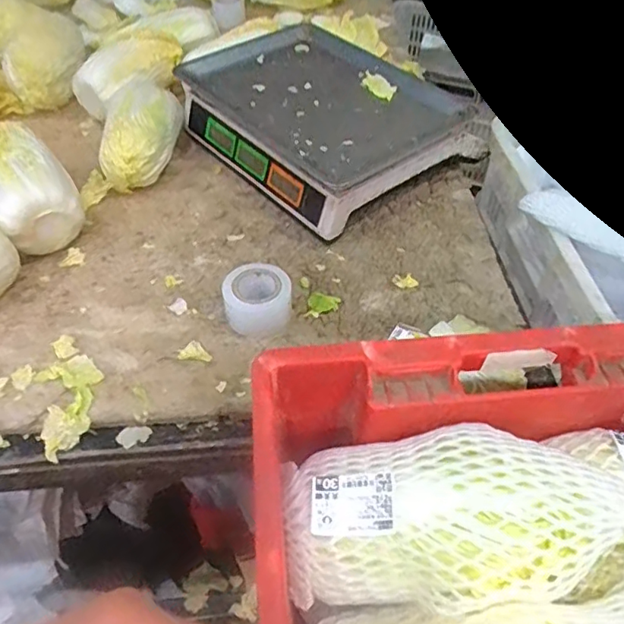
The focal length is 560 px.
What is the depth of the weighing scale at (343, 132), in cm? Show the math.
Edges: (174, 72), (486, 154)
Physical size ≈ 43.8 cm
Apparent size = √((486 - 174)² + (154 - 72)²) = 323 px
Depth = focal length × physical size / apparent size = 560 × 43.8 / 323 = 75.9 cm
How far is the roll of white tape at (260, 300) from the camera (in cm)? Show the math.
Edges: (255, 262), (255, 337)
Physical size ≈ 7.7 cm
Apparent size = 337 - 262 = 75 px
Depth = focal length × physical size / apparent size = 560 × 7.7 / 75 = 57.5 cm
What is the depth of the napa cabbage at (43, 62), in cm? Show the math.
Edges: (28, 1), (28, 112)
Physical size ≈ 17.0 cm
Apparent size = 112 - 1 = 111 px
Depth = focal length × physical size / apparent size = 560 × 17.0 / 111 = 85.8 cm
